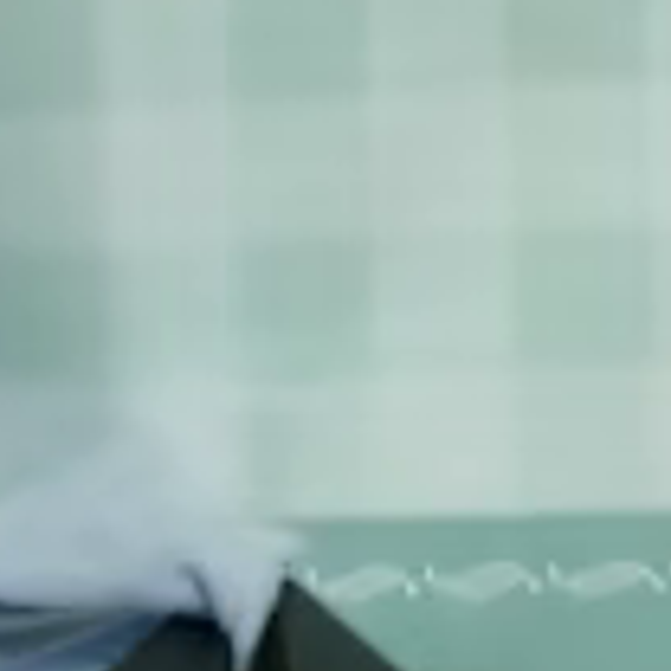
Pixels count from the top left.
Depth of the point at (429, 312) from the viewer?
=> That's 0.443 meters.
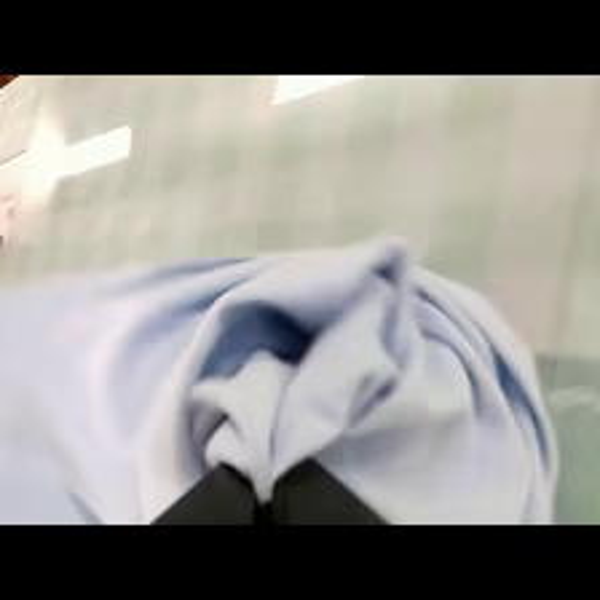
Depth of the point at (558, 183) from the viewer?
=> That's 0.292 meters.
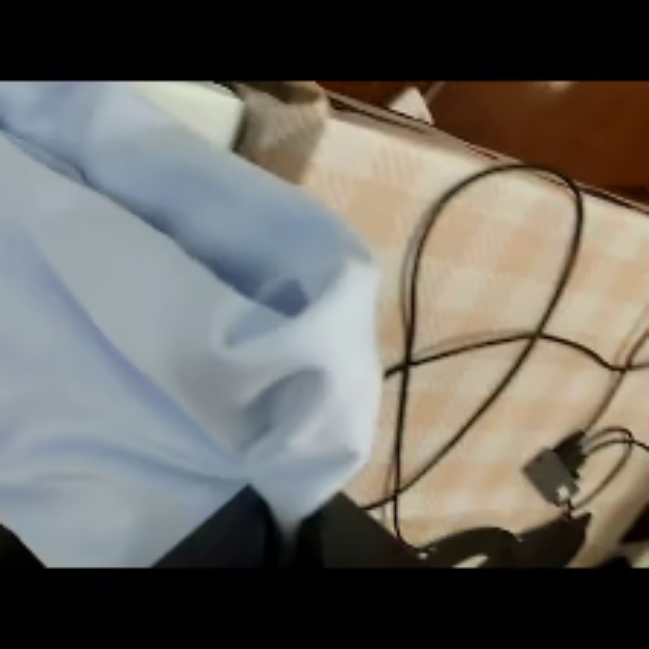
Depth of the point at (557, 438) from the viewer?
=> That's 0.639 meters.
